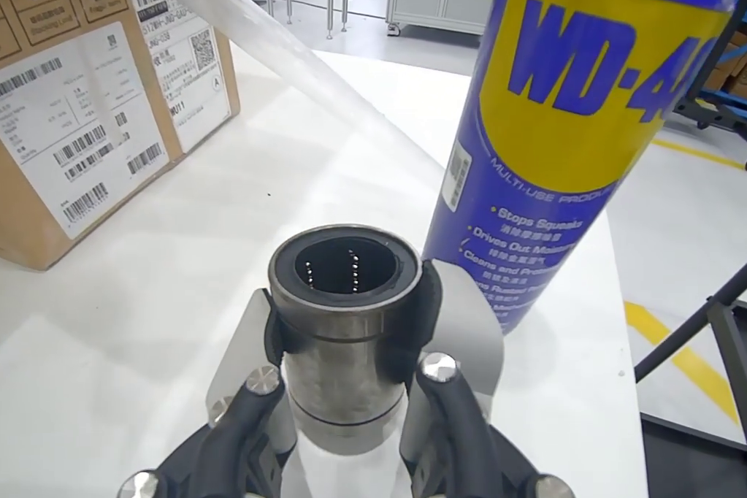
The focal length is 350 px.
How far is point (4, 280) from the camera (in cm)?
20.1
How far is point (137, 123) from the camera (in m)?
0.235
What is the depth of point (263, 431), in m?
0.078
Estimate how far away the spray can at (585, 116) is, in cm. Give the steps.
Physical size ≈ 6.1 cm
Endpoints: (479, 52), (643, 151)
Size in pixels = √((643 - 479)² + (151 - 52)²) = 192 px
Distance from the camera = focal length · physical size / size in pixels = 350 · 6.1 / 192 = 11.1 cm
